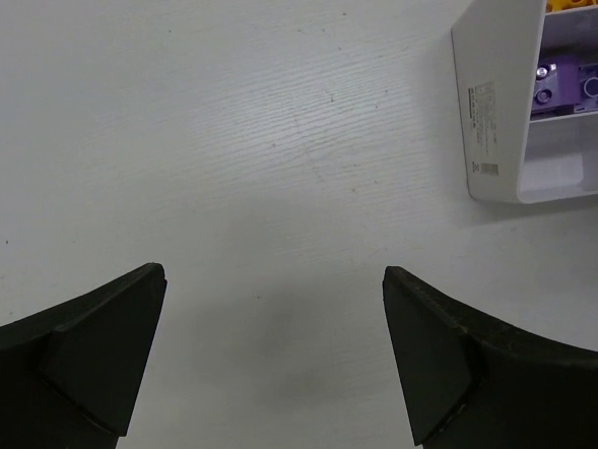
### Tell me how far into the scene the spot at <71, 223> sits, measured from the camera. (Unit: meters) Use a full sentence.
From the viewpoint of this photo, the spot at <71, 223> is 0.325m away.

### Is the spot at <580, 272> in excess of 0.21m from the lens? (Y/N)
Y

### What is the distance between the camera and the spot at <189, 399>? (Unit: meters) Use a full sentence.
Looking through the camera, the spot at <189, 399> is about 0.335m away.

